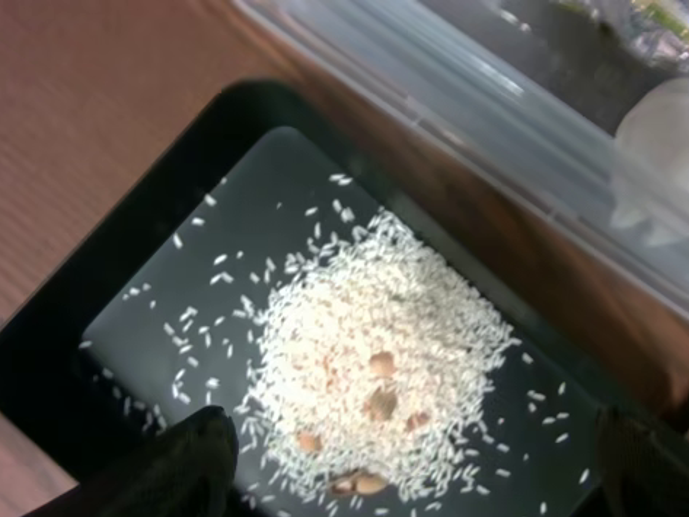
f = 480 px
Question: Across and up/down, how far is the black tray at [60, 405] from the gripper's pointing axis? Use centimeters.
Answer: 16.7 centimeters to the left; 8.7 centimeters down

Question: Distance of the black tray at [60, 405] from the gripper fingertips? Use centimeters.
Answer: 21.2 centimeters

